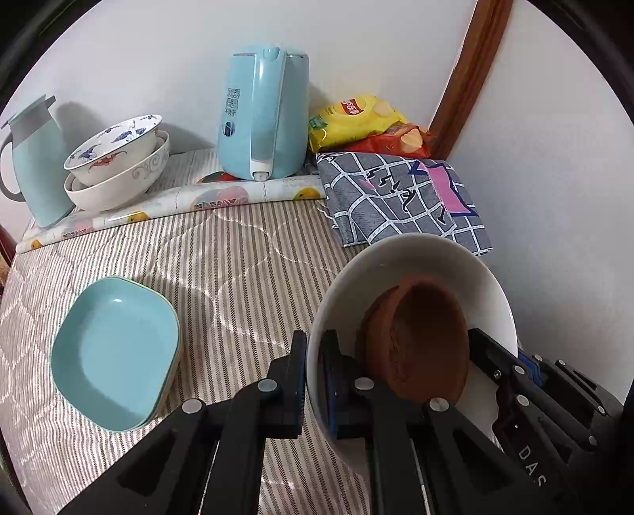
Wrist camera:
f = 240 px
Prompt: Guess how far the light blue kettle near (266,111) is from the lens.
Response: Roughly 21.0 centimetres from the viewpoint.

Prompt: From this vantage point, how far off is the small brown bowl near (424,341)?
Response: 12.4 centimetres or so.

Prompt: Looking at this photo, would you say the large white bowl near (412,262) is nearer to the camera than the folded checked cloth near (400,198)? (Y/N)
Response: Y.

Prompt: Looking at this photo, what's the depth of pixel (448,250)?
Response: 11.5 centimetres from the camera.

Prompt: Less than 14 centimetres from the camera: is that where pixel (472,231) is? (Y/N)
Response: N.

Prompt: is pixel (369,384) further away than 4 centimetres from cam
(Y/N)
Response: Y.

